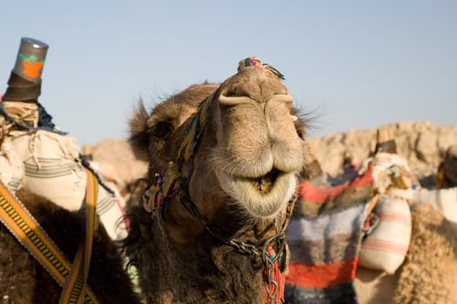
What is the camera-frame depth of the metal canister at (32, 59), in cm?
368.2
